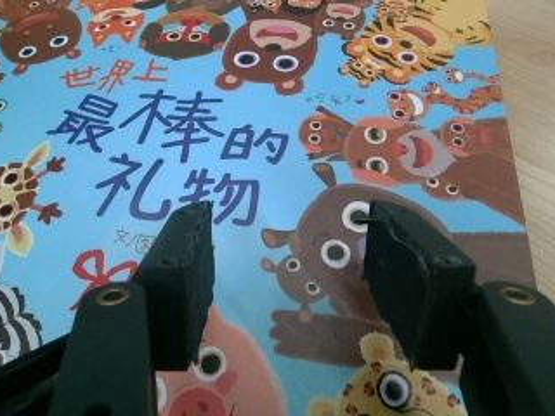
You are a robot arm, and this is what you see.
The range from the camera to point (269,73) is 16.7 cm.
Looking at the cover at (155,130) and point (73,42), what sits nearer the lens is the cover at (155,130).
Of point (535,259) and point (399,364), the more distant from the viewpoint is point (535,259).
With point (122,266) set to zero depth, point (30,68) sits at 5.4 cm.
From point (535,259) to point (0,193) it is 20.1 cm.
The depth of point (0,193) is 13.8 cm.
